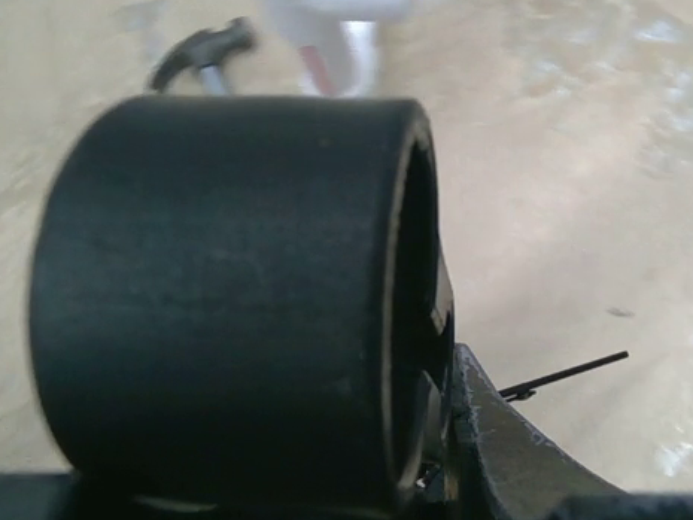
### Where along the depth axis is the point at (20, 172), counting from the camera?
~0.385 metres

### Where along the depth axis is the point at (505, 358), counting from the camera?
~0.329 metres

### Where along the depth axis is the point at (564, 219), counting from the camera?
~0.338 metres

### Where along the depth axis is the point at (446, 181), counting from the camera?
~0.351 metres

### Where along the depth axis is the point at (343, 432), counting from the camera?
~0.058 metres

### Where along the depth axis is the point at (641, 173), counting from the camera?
~0.336 metres

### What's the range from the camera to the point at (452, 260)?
~0.342 metres

